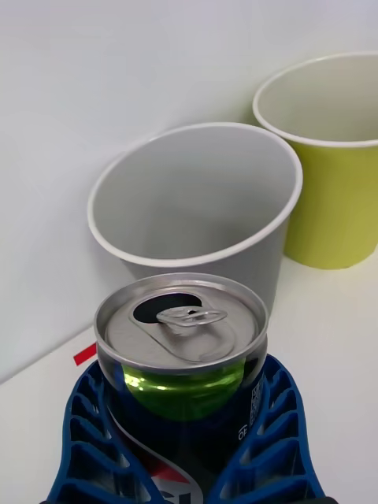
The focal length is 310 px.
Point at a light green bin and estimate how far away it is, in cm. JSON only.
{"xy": [331, 164], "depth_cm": 31.3}
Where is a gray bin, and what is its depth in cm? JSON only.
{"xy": [196, 205], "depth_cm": 42.4}
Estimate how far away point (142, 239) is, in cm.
40.0
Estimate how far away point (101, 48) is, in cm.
28.9
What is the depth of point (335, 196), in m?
0.349
